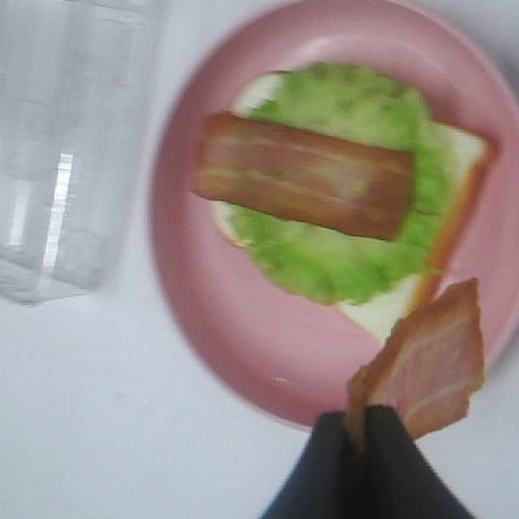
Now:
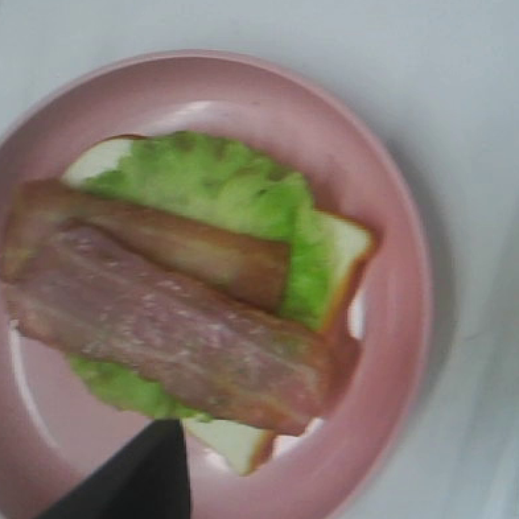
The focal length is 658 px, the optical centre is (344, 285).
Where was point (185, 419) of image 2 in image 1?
[340, 302]
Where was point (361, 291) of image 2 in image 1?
[484, 196]
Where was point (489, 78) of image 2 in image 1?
out of view
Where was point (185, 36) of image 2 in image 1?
out of view
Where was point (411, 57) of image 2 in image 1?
out of view
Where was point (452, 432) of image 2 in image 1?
out of view
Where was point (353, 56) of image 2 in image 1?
out of view
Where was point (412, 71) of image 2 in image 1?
out of view
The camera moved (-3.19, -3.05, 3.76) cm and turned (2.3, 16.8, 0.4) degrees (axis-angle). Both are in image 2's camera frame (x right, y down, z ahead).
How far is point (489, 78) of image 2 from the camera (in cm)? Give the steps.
Same point in image 1: out of view, so can't triangulate
Depth by eye ≈ 28.1 cm
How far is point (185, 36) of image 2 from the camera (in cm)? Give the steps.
Same point in image 1: out of view, so can't triangulate
Depth by eye ≈ 29.8 cm
